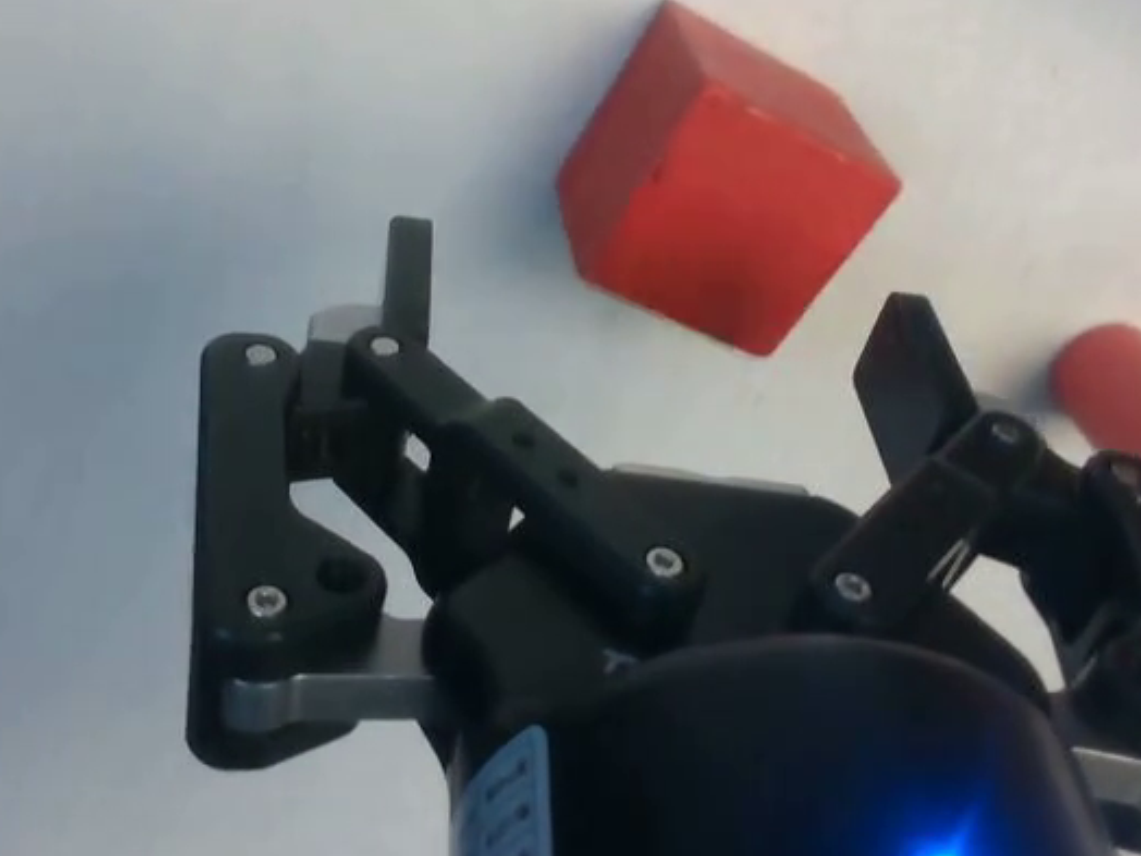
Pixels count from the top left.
The real-world width of the small red wooden cube is close to 7cm.
Seen from the camera, the small red wooden cube lies at a depth of 27cm.
